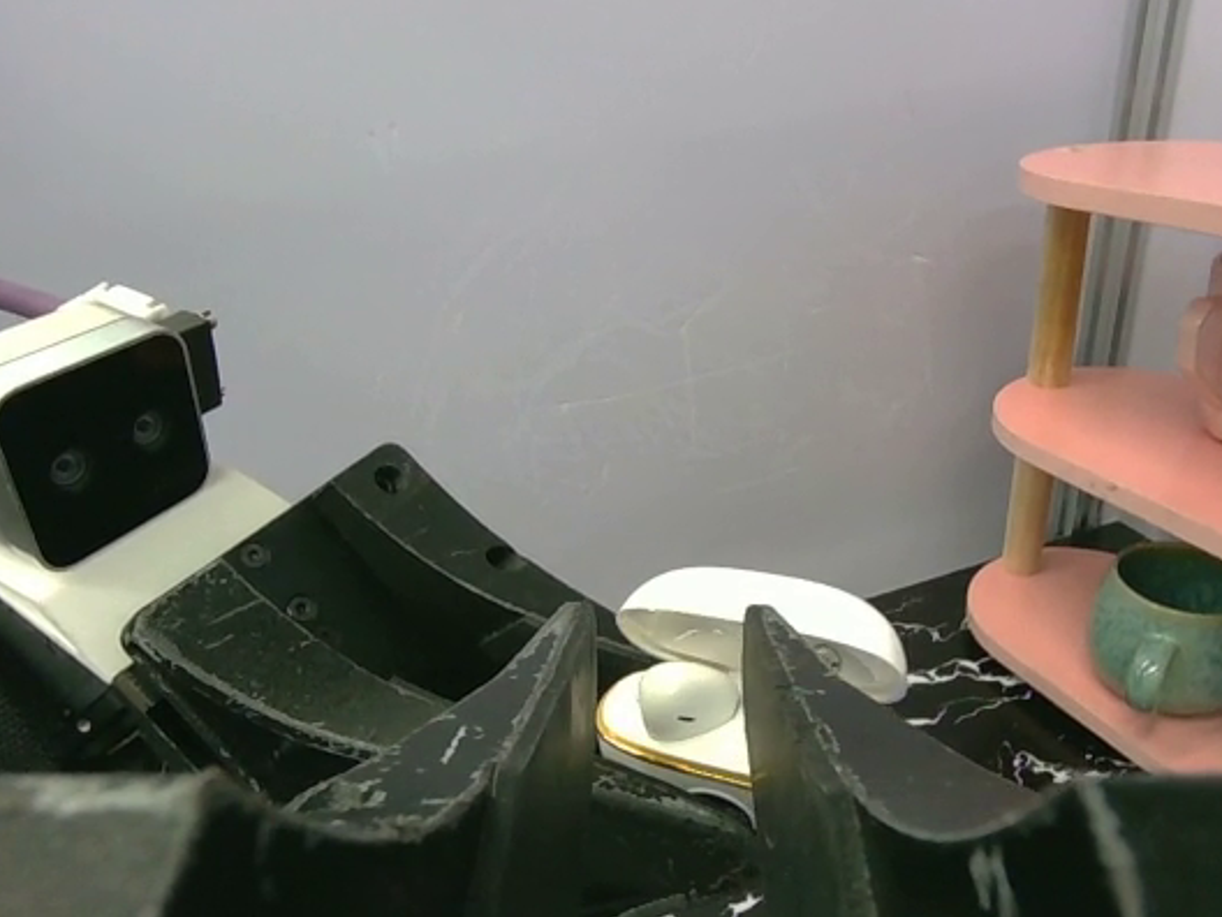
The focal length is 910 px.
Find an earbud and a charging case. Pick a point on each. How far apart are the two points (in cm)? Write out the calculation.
Earbud: pixel (688, 698), depth ≈ 15.8 cm
Charging case: pixel (688, 612), depth ≈ 15.8 cm
Offset across the image ≈ 1.5 cm
Depth offset = 15.8 - 15.8 = 0.0 cm
Distance = √(offset across the image² + depth offset²) = √(1.5² + 0.0²) = 1.5 cm
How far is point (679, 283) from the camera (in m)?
0.650
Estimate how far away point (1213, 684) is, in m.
0.562
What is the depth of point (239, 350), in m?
0.561
